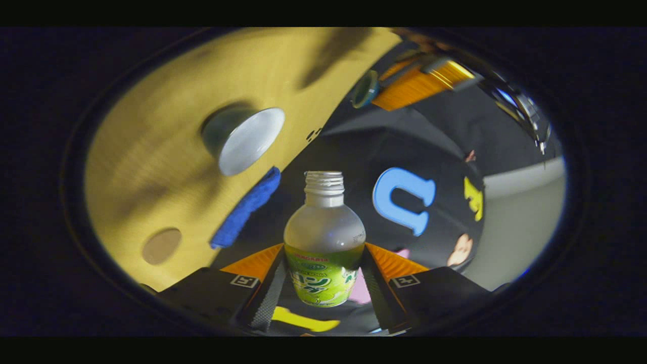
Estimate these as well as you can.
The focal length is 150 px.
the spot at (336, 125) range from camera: 71.5 centimetres.
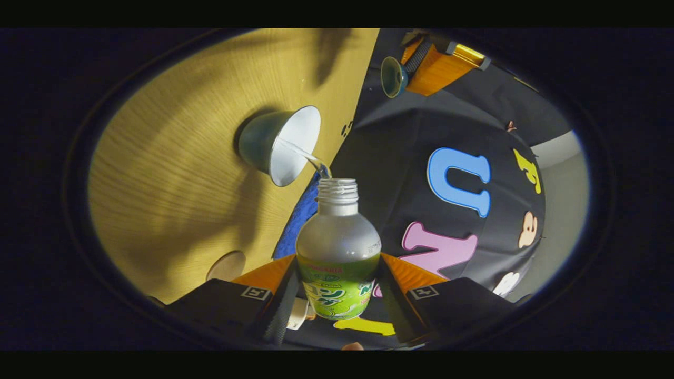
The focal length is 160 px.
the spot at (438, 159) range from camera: 53.1 centimetres.
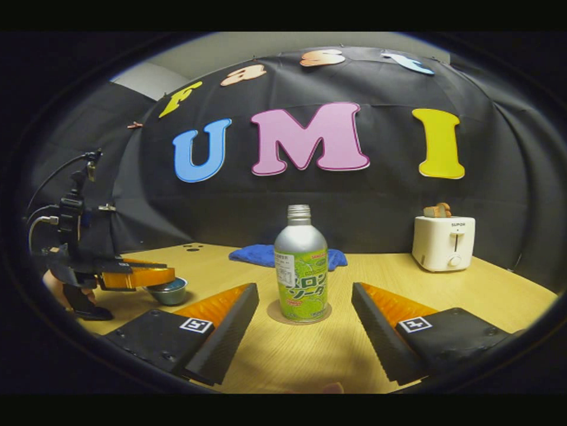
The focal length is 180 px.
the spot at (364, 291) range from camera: 11.4 centimetres.
